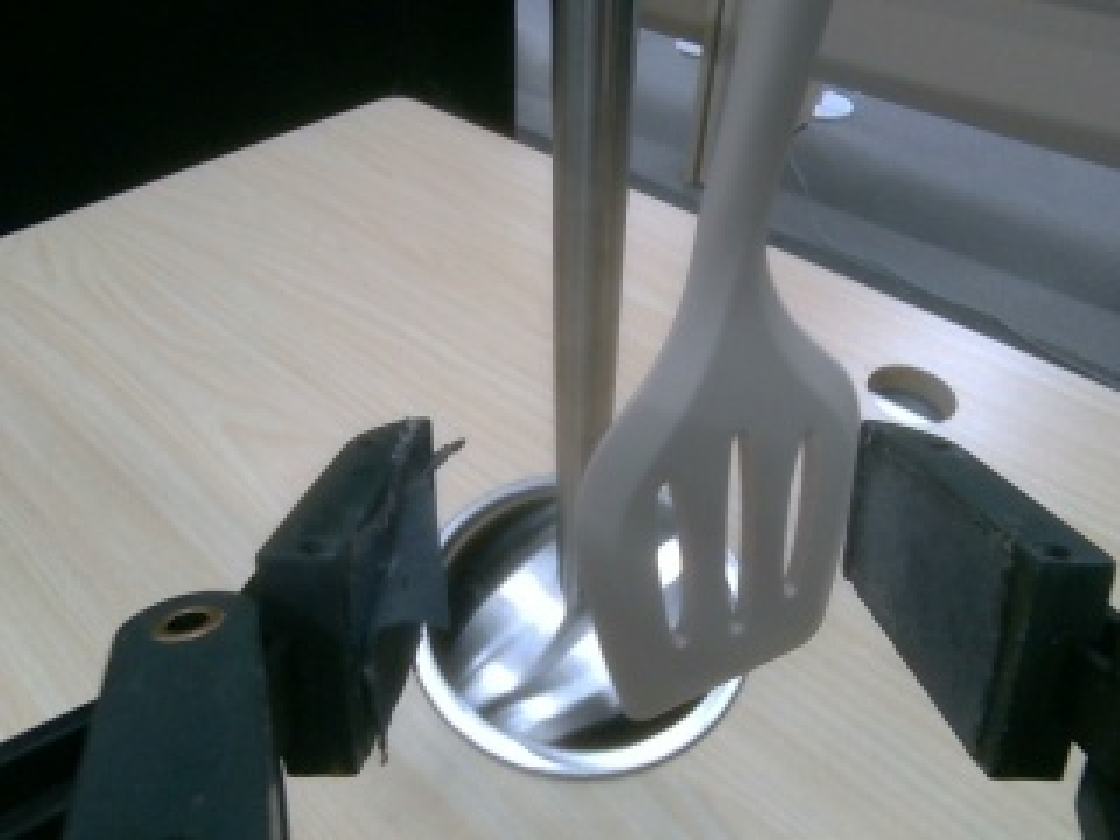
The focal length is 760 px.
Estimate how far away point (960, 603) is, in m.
0.078
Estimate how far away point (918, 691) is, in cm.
30.0
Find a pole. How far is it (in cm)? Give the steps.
Position in the image: (589, 264)
Edges: (554, 306), (617, 306)
Span in the image = 617 − 554 = 63 px
Real span ≈ 1.6 cm
Distance from the camera = focal length × real span / span in the image = 760 × 1.6 / 63 = 19.3 cm
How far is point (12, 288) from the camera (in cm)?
47.7
